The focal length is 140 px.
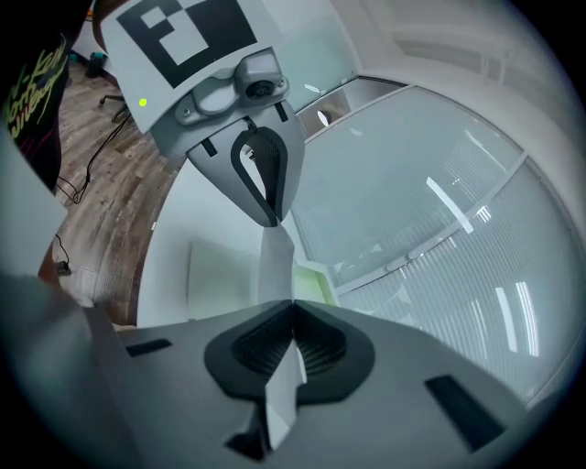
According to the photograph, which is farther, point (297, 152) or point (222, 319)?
point (297, 152)

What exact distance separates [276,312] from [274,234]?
8.9cm

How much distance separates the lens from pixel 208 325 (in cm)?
5.6

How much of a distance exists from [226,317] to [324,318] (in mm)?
58

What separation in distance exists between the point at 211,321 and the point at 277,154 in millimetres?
134

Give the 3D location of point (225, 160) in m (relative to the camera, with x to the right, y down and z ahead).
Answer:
(-0.051, -0.056, 0.092)

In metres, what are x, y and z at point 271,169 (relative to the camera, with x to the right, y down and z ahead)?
(-0.021, -0.064, 0.126)

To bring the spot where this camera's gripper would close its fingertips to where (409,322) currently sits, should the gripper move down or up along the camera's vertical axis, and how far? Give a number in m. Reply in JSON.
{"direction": "down", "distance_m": 0.265}

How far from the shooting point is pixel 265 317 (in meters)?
0.075

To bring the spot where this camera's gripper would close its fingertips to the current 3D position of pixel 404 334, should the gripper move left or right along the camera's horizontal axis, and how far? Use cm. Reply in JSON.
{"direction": "right", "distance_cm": 5.5}

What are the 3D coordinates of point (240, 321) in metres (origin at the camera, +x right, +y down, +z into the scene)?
(-0.029, 0.048, 0.066)

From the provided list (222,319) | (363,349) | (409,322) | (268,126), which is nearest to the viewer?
(363,349)

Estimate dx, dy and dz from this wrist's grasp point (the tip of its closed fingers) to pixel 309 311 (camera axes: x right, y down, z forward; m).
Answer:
(0.018, -0.002, -0.022)

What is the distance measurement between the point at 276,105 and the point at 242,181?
70 millimetres

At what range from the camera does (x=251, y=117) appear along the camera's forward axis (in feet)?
0.273

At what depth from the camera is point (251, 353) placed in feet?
0.186

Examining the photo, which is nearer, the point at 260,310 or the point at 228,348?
the point at 228,348

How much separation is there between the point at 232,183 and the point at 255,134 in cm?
4.7

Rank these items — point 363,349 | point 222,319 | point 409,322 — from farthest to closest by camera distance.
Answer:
point 409,322, point 222,319, point 363,349

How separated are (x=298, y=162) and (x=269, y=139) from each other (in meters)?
0.035

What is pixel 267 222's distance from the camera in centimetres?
14.1

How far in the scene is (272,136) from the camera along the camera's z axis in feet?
0.329

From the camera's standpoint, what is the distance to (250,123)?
87 mm

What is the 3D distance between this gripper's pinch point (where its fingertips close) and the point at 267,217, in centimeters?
7.9

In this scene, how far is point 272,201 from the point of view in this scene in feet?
0.456

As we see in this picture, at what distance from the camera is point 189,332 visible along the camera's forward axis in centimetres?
4.7
